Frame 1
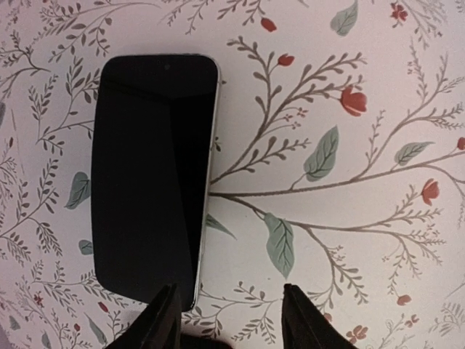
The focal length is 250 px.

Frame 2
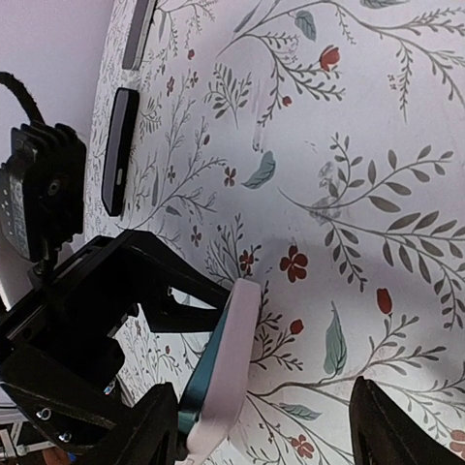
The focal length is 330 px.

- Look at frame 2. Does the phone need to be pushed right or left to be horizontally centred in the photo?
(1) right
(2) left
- 1
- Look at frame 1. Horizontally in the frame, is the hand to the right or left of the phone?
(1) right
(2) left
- 1
